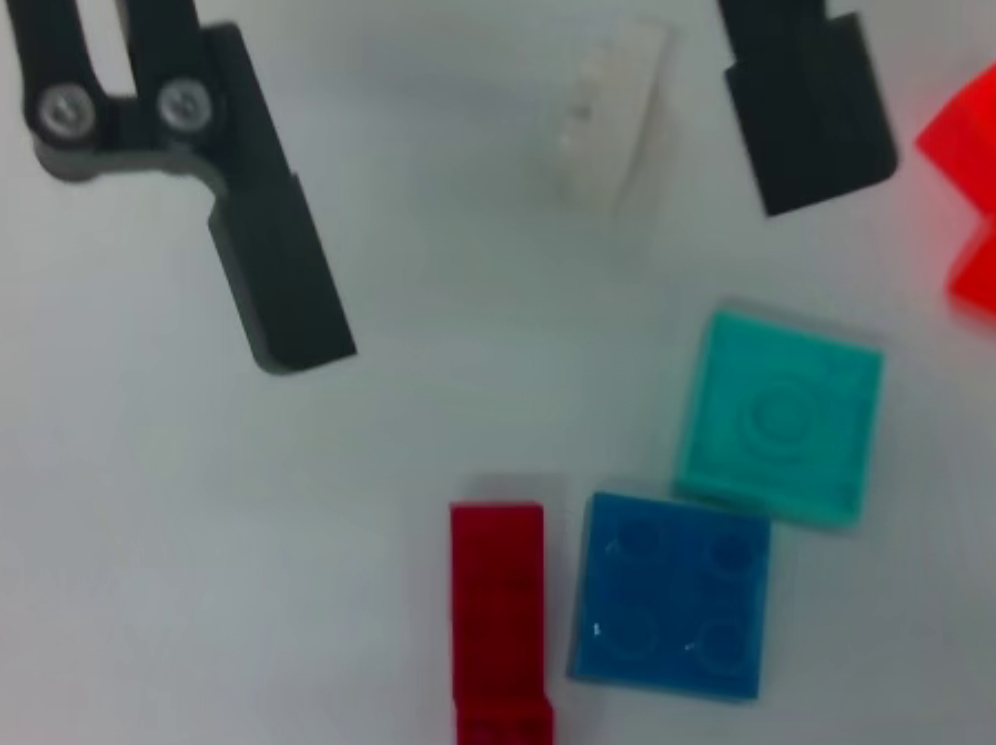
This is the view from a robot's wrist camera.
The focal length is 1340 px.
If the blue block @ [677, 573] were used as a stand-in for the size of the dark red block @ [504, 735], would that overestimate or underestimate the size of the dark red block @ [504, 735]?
overestimate

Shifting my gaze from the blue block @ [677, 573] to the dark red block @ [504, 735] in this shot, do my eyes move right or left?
left

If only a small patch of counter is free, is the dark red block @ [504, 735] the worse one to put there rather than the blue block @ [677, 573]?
no

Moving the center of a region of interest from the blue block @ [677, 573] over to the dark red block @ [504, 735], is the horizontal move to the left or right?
left

